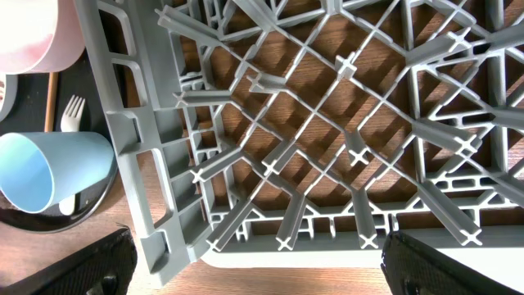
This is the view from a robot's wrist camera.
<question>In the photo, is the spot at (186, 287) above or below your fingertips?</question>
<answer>below</answer>
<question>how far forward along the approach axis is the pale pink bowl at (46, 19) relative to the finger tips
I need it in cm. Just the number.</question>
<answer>25.8</answer>
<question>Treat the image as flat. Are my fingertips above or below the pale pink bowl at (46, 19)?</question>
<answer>below</answer>
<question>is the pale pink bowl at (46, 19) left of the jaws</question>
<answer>yes</answer>
